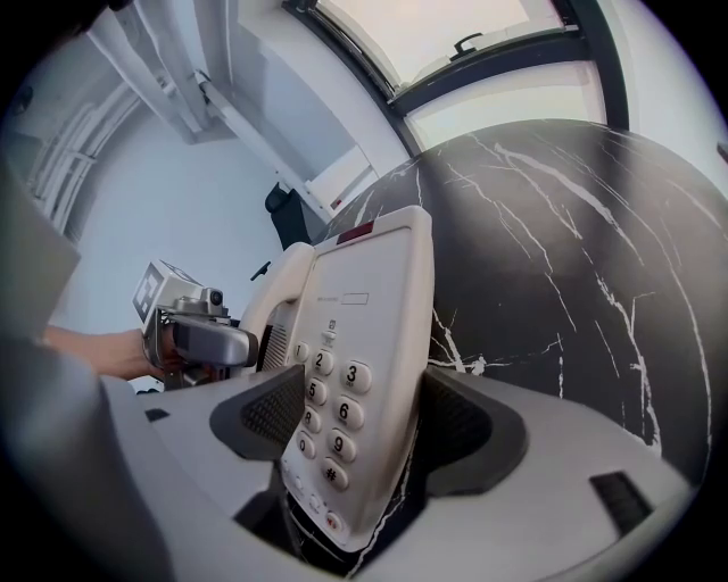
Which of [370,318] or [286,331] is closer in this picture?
[370,318]

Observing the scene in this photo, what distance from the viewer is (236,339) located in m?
0.096

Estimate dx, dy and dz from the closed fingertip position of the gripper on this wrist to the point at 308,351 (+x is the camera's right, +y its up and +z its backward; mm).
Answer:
(-32, 8, -5)

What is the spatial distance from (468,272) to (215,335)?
196 millimetres

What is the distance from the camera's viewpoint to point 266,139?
0.936 metres

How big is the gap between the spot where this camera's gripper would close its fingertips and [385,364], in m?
0.041

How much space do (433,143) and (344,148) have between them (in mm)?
477

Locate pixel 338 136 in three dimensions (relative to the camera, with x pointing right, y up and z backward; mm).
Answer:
(-134, 738, -686)

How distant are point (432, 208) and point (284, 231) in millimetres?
1506

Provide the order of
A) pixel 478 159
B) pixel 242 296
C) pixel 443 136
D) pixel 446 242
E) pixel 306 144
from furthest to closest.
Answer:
pixel 242 296 > pixel 306 144 > pixel 443 136 > pixel 478 159 > pixel 446 242

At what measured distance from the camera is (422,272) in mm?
84

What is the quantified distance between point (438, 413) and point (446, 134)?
3.438ft

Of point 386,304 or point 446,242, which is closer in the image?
point 386,304

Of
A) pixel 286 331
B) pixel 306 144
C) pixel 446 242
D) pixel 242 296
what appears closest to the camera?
pixel 286 331

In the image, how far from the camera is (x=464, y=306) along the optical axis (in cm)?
11.6

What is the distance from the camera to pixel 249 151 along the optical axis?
1151 millimetres

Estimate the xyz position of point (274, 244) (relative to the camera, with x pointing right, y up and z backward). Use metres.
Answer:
(-0.898, 0.414, -1.565)

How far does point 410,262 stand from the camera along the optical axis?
0.088 meters

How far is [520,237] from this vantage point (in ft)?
0.370

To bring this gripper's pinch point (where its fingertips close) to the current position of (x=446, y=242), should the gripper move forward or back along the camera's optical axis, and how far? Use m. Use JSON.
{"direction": "forward", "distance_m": 0.057}

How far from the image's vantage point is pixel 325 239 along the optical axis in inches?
17.04

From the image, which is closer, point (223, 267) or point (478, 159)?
point (478, 159)

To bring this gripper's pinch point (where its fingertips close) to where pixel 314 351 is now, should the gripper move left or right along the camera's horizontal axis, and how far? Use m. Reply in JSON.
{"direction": "left", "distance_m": 0.027}

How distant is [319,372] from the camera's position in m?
0.099

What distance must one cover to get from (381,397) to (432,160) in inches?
18.11

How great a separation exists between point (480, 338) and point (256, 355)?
0.487ft

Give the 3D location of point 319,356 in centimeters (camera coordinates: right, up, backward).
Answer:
(-2.9, -4.3, -10.2)
